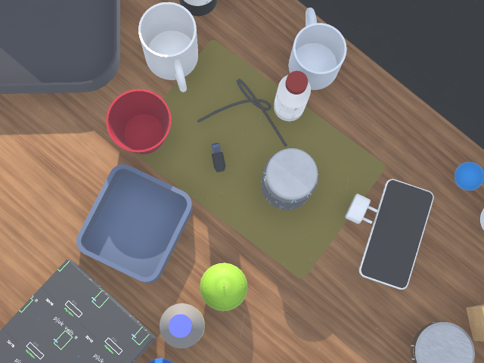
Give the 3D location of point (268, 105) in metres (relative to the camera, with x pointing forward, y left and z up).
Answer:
(1.193, -0.041, 0.115)

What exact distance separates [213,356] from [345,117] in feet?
1.336

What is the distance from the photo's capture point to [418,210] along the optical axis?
1.167 meters

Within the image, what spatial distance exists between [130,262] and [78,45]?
13.49 inches

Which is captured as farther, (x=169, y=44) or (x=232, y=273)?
(x=169, y=44)

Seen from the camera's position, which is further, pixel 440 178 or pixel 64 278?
pixel 440 178

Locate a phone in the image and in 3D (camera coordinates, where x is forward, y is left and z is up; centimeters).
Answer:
[396, 234], at (116.0, -22.8, -7.8)

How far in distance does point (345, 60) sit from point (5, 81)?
51.9 cm

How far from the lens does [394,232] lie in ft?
3.806

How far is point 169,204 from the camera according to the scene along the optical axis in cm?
116.3

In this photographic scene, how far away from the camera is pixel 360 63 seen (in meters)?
1.213

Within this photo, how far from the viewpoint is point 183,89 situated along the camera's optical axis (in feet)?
3.721

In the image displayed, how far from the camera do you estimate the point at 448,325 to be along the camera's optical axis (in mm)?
1112

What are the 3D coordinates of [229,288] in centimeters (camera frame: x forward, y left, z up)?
(108.5, 1.7, -14.8)

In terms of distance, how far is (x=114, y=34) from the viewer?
3.834 feet

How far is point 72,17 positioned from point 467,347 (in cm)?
76.4

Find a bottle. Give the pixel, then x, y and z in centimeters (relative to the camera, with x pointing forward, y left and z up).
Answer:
(181, 325), at (101.0, 7.7, -18.5)

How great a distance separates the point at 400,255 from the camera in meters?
1.154
